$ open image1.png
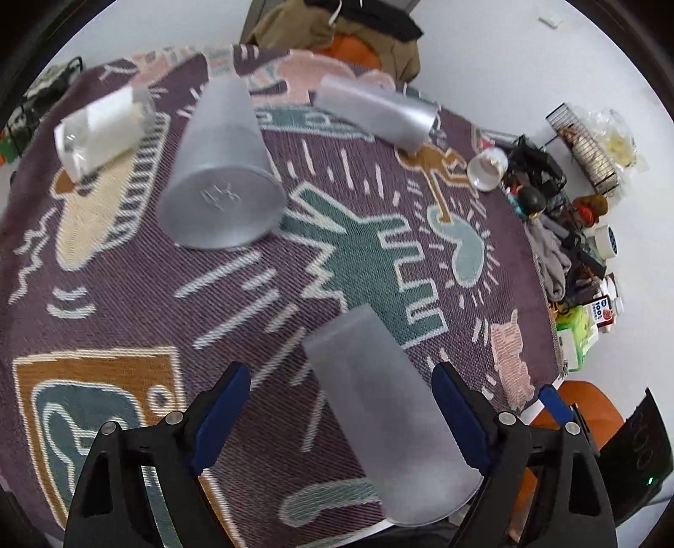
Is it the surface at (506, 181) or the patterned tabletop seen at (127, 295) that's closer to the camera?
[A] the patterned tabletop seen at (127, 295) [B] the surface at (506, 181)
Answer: A
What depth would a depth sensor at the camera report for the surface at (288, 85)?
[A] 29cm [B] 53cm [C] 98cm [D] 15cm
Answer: A
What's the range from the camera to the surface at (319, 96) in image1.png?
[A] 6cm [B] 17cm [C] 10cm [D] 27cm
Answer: D
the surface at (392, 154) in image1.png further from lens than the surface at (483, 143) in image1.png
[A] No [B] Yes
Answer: A
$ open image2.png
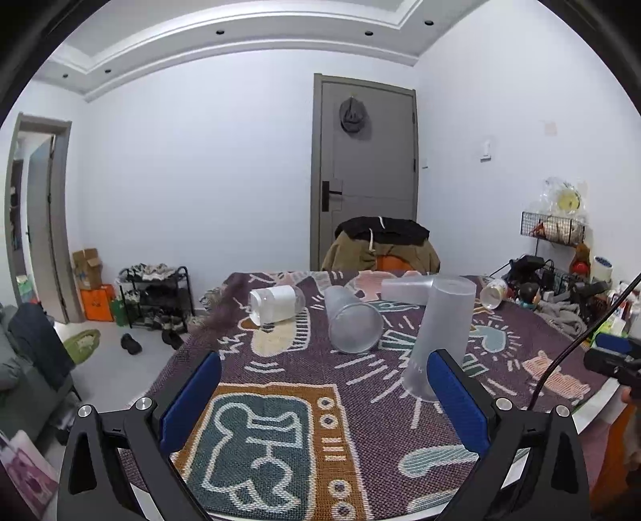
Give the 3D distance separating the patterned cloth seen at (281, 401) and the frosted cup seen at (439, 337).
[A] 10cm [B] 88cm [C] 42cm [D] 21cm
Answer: D
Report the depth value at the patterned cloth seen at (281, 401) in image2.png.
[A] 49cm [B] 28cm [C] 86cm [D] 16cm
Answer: B
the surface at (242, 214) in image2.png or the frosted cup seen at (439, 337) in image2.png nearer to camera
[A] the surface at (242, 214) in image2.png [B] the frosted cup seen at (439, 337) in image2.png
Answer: B
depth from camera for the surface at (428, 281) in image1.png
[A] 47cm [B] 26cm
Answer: B
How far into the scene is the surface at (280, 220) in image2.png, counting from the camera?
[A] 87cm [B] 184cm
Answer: B
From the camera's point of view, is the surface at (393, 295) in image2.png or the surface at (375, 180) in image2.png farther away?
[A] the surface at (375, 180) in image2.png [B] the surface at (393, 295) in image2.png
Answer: A
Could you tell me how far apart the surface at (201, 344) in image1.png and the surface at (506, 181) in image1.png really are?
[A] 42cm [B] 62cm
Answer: B
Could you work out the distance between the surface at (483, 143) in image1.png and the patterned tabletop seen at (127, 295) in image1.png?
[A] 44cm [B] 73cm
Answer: B
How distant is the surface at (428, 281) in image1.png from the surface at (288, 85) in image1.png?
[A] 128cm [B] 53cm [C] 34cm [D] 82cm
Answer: C
